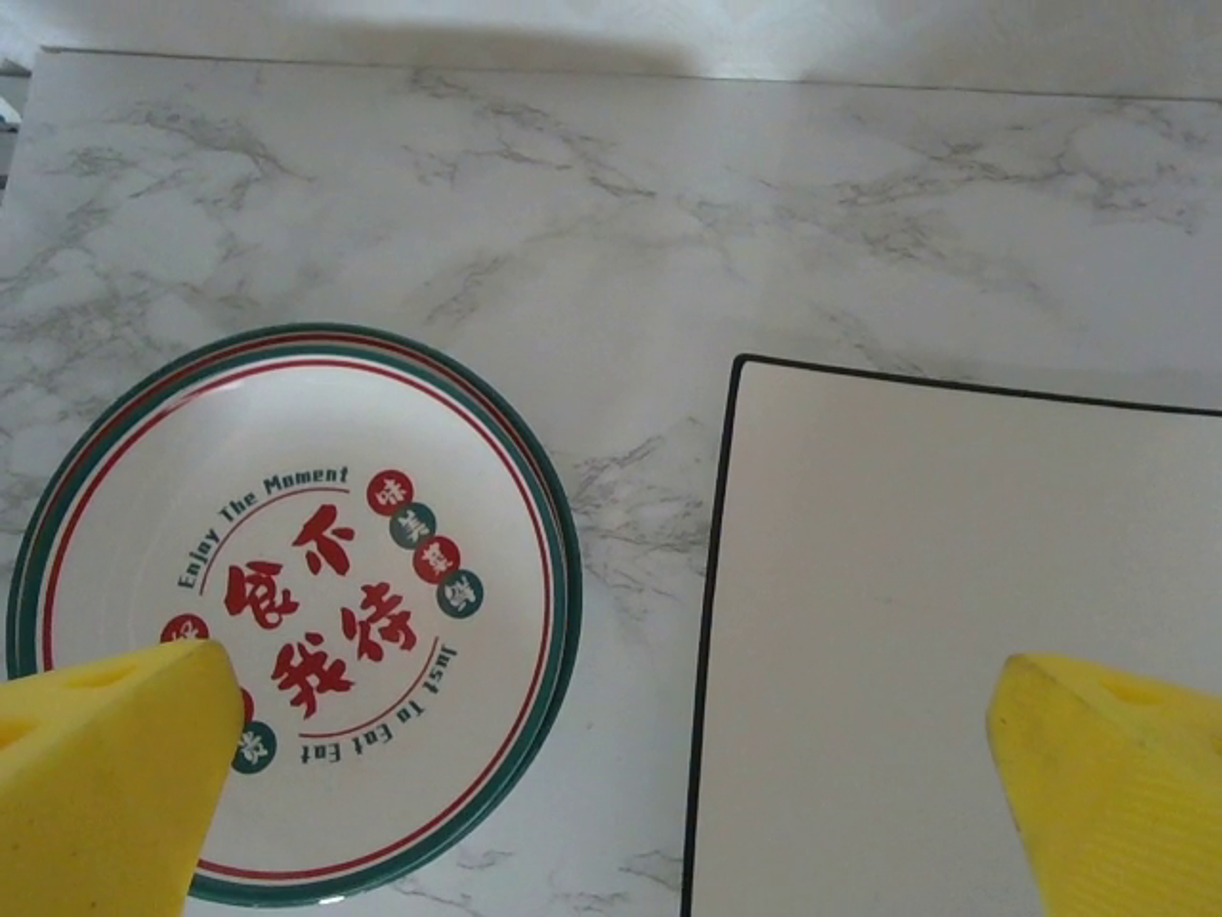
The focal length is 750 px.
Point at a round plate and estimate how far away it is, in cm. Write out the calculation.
Pixel: (287, 612)
Edges: (132, 389), (486, 810)
Span in the image = sqrt((486 - 132)^2 + (810 - 389)^2) = 550 px
Real span: about 19.3 cm
Depth = focal length * real span / span in the image = 750 * 19.3 / 550 = 26.3 cm
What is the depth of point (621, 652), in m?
0.286
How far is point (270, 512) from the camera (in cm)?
26.5
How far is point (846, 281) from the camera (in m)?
0.319
